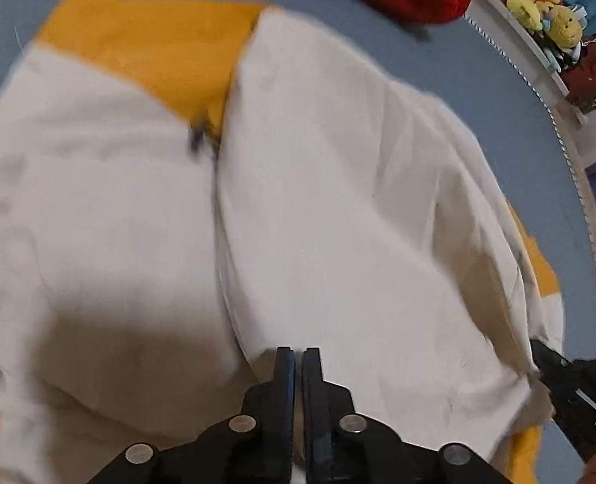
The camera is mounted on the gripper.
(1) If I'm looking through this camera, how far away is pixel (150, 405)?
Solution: It's 0.135 m away.
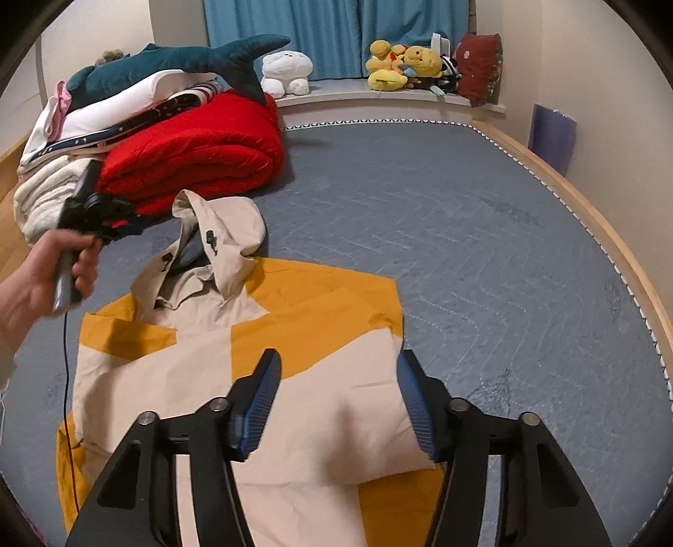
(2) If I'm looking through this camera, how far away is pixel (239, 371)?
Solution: It's 0.293 m away.
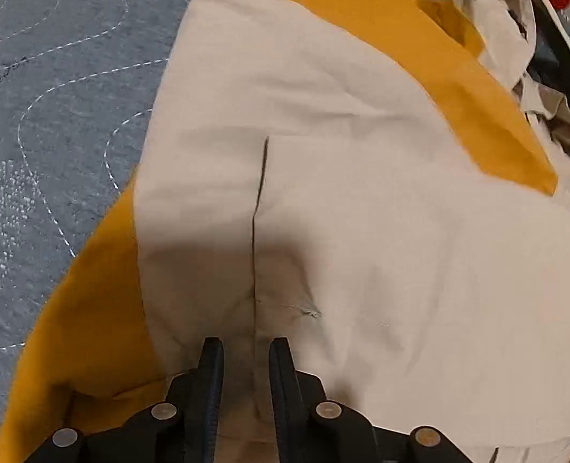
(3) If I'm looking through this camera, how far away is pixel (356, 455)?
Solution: It's 0.059 m away.
